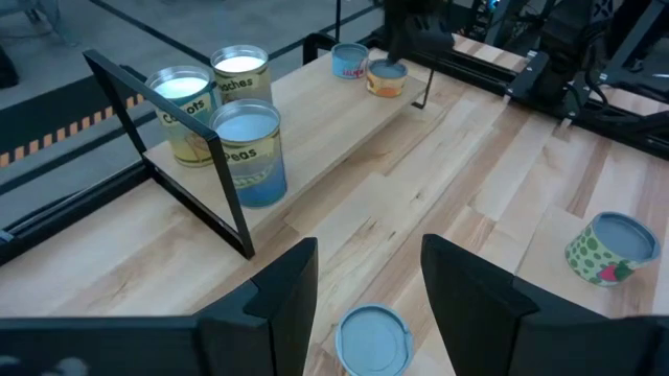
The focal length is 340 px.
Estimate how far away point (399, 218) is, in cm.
44.0
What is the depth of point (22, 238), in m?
0.380
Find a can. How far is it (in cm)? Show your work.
Pixel: (372, 339)
Edge pixels: (335, 339), (412, 339)
Apparent span = 412 − 335 = 77 px
Real span ≈ 6.5 cm
Distance = focal length × real span ÷ apparent span = 340 × 6.5 ÷ 77 = 28.7 cm
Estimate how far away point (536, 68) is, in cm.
65.9
